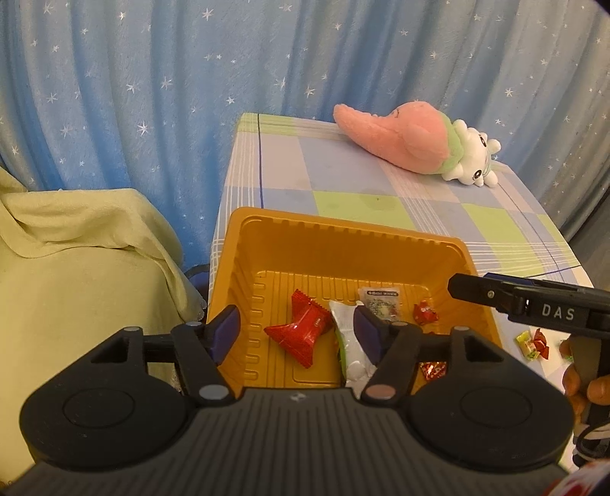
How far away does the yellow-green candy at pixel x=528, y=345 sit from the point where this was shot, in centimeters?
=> about 27.9 cm
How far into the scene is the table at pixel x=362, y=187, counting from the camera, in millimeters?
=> about 450 mm
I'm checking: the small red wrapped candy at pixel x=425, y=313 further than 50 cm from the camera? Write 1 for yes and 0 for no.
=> 0
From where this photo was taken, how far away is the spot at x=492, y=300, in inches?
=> about 6.8 in
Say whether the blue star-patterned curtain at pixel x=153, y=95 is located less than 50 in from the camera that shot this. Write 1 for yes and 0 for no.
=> 1
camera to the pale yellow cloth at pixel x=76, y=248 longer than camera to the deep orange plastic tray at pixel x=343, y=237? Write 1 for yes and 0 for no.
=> 1
